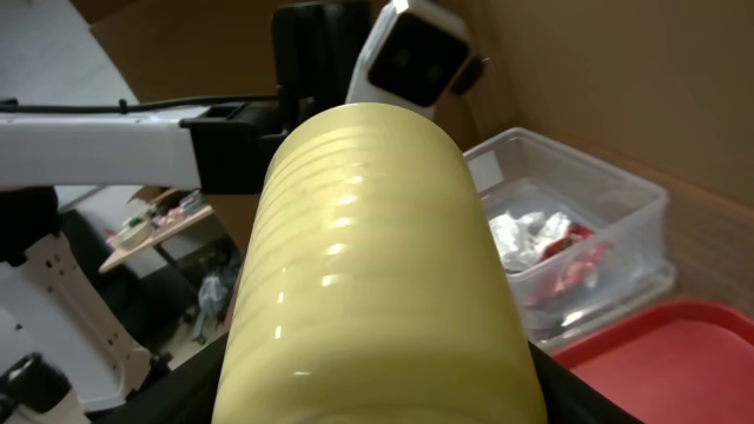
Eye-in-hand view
Question: Is the red tray at (666, 363) leftwards compared to the claw?
Answer: no

Question: Depth of the red tray at (666, 363) from the viewer? Tell me briefly.
Answer: Looks like 34.5 centimeters.

